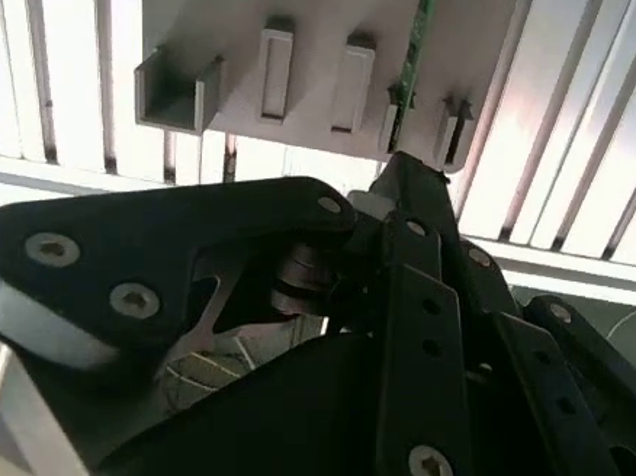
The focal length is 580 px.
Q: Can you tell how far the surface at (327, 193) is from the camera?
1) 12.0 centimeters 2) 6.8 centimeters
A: 1
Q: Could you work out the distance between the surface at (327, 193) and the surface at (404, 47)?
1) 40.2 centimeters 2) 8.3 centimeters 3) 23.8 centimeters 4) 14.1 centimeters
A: 3
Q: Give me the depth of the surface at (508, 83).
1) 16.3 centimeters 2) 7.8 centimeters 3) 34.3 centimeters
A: 3
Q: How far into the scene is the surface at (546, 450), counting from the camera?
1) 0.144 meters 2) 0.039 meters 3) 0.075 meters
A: 3
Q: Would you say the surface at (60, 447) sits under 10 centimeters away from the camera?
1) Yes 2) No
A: 1
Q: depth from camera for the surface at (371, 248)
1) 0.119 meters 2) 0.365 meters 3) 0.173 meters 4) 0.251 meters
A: 1
